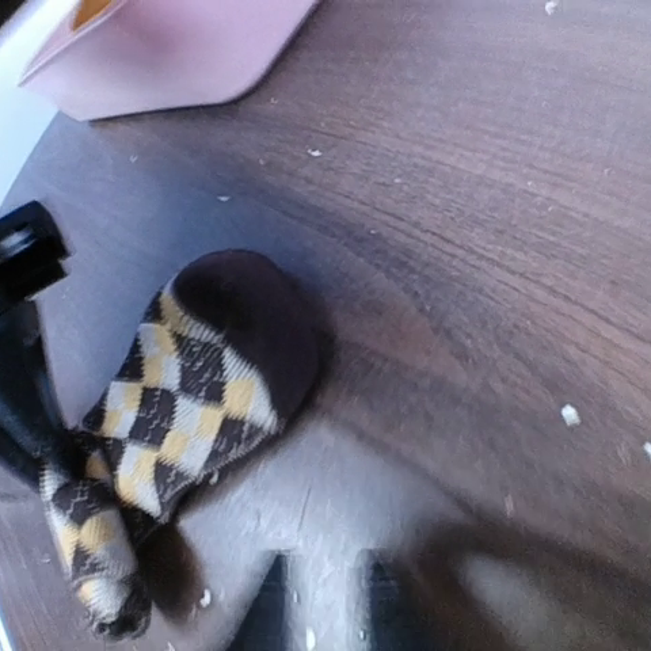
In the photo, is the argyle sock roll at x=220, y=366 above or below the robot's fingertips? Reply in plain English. In the photo, the argyle sock roll at x=220, y=366 is above the robot's fingertips.
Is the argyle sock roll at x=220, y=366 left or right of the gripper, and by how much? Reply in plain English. 3.5 centimetres to the left, roughly.
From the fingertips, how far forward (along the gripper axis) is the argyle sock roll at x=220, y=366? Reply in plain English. 6.9 centimetres in the pointing direction.
